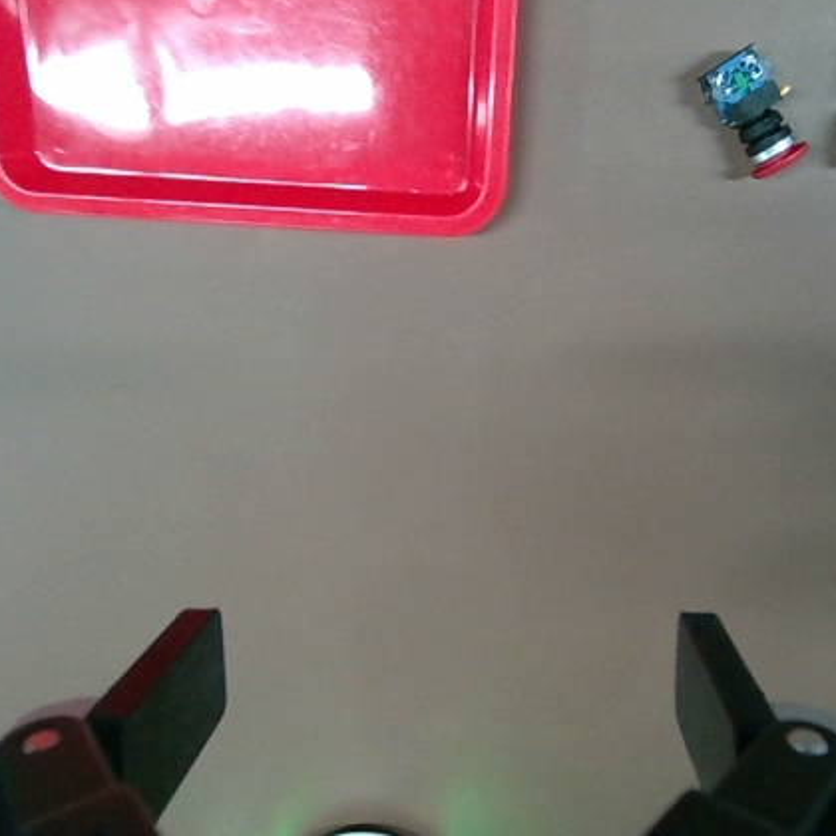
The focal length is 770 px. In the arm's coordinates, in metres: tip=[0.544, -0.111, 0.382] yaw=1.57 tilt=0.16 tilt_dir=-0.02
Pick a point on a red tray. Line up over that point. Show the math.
Red tray: pixel (233, 211)
Going straight down, the gripper lands at: (486, 321)
Error right in the picture ≈ -0.159 m
Error up in the picture ≈ 0.079 m
Picture right, in the arm's axes = (cos(yaw), sin(yaw)) = (cos(1.57), sin(1.57)) = (0.001, 1.000)
Picture up, in the arm's axes = (-sin(yaw), cos(yaw)) = (-1.000, 0.001)
Move = error right · picture right + error up · picture up = -0.159 · (0.001, 1.000) + 0.079 · (-1.000, 0.001) = (-0.079, -0.159) m
Target = tip + move = (0.544, -0.111) + (-0.079, -0.159) = (0.465, -0.270) m
Distance to move = √((-0.079)² + (-0.159)²) = 0.178 m
Lined up to begin with (within 0.02 m)? 0.178 ≥ 0.02, so no
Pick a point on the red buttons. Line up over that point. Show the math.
Red buttons: pixel (757, 110)
Going straight down, the gripper lands at: (486, 321)
Error right in the picture ≈ 0.169 m
Error up in the picture ≈ 0.135 m
Picture right, in the arm's axes = (cos(yaw), sin(yaw)) = (cos(1.57), sin(1.57)) = (0.001, 1.000)
Picture up, in the arm's axes = (-sin(yaw), cos(yaw)) = (-1.000, 0.001)
Move = error right · picture right + error up · picture up = 0.169 · (0.001, 1.000) + 0.135 · (-1.000, 0.001) = (-0.135, 0.169) m
Target = tip + move = (0.544, -0.111) + (-0.135, 0.169) = (0.409, 0.058) m
Distance to move = √((-0.135)² + 0.169²) = 0.216 m
Lined up to begin with (within 0.02 m)? 0.216 ≥ 0.02, so no
